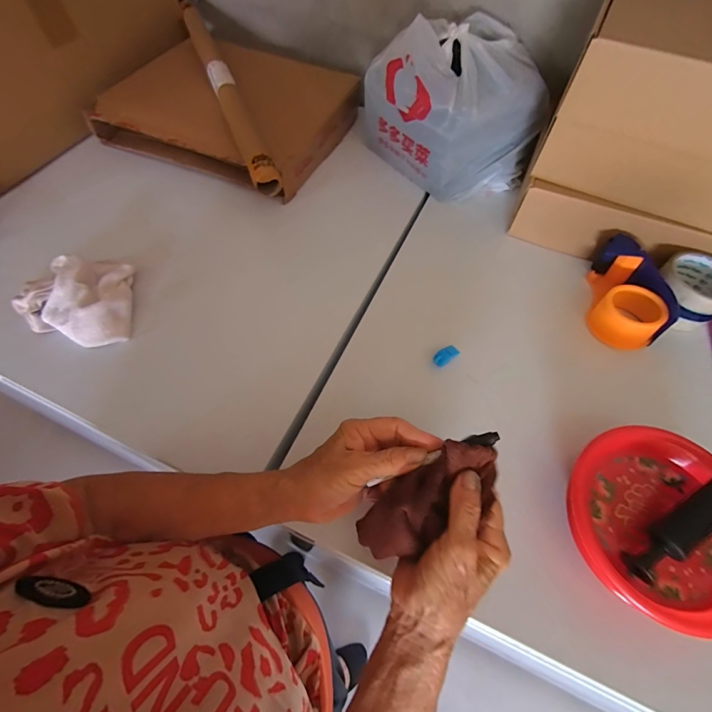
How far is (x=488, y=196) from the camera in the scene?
0.619m

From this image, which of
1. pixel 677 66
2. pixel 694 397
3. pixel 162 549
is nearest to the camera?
pixel 162 549

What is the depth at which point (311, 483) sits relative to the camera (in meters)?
0.285

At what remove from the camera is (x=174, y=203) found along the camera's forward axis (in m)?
0.582

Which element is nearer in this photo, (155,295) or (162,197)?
(155,295)

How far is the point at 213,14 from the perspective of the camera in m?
0.785

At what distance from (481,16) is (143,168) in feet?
1.933

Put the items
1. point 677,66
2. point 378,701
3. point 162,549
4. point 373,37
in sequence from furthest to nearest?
point 373,37, point 677,66, point 162,549, point 378,701

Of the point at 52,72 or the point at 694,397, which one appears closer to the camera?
the point at 694,397

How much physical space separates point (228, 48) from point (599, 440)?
0.857 m

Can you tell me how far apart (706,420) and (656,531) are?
0.662 feet

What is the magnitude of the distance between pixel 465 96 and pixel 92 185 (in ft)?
1.943

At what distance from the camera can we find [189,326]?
20.85 inches

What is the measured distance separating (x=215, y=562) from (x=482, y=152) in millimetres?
634

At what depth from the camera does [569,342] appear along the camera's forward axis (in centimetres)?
48.5

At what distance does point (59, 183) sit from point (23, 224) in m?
0.100

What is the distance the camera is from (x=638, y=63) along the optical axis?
38.6 cm

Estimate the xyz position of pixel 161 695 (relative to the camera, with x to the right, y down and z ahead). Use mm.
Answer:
(-112, 195, 213)

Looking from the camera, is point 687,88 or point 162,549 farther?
point 687,88

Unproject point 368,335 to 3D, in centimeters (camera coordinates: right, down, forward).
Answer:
(1.6, -2.6, 47.4)

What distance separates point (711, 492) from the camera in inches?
12.77

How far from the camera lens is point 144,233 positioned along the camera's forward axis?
562mm

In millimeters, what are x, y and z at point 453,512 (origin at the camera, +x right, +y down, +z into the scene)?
(69, 111, 262)
